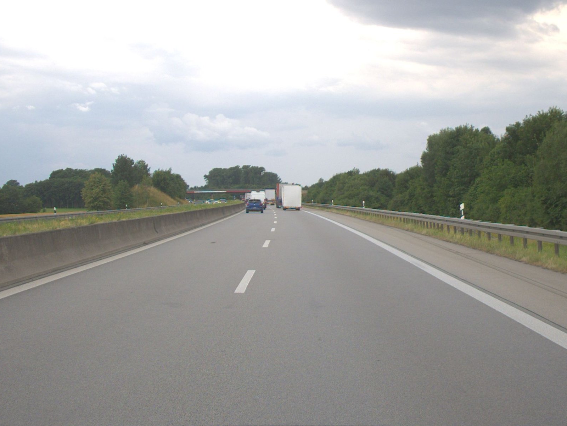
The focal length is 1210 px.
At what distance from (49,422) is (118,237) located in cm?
2468

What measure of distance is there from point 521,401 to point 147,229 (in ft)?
101

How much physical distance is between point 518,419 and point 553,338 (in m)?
4.89

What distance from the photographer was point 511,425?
8.07 meters

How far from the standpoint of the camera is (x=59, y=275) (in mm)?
22757

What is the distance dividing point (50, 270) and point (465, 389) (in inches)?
580

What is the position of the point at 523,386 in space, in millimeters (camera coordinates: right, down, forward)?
(1954, 1393, 9859)

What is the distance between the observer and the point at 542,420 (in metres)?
8.36

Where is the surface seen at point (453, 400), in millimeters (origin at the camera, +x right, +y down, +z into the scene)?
(1266, 1387, 9049)

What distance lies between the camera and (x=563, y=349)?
12117 mm

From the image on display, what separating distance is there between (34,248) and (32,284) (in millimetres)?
2442

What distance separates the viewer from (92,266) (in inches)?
1014

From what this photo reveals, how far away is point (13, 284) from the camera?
2014 centimetres

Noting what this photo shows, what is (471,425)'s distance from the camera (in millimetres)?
8025

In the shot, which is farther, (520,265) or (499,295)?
(520,265)

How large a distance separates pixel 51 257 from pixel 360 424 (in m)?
16.7

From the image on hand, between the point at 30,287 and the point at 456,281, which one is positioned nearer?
the point at 30,287

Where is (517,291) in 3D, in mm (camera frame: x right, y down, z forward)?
(3767, 1247, 19520)

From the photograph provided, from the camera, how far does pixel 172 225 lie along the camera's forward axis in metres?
46.3

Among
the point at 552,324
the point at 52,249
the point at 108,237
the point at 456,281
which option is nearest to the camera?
the point at 552,324

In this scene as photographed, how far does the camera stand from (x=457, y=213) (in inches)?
1937

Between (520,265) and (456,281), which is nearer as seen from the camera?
(456,281)

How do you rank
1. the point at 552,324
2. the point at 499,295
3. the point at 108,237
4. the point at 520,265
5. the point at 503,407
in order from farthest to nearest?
the point at 108,237 > the point at 520,265 > the point at 499,295 > the point at 552,324 > the point at 503,407
